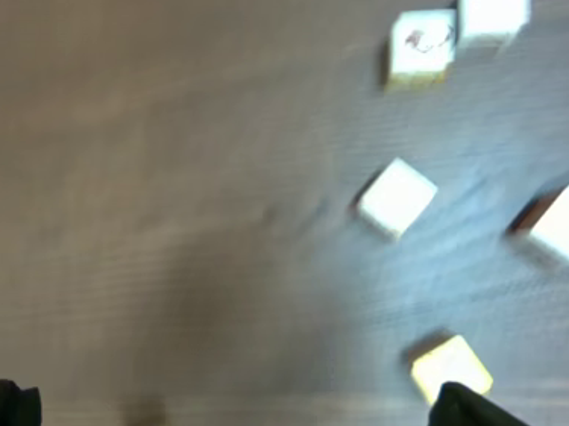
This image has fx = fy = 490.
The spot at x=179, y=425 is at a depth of 30.9 centimeters.
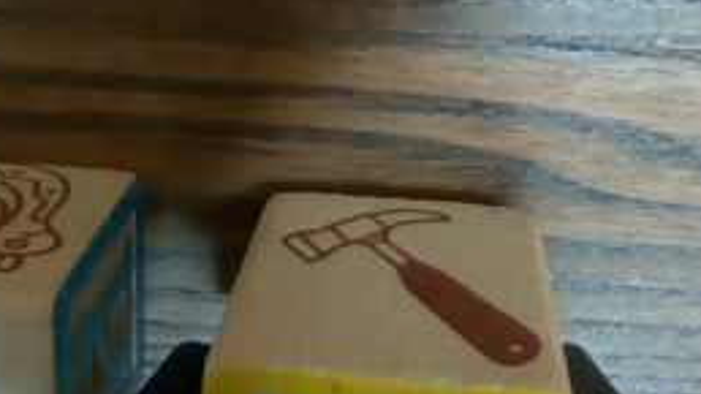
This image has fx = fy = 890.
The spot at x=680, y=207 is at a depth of 10.4 centimeters.
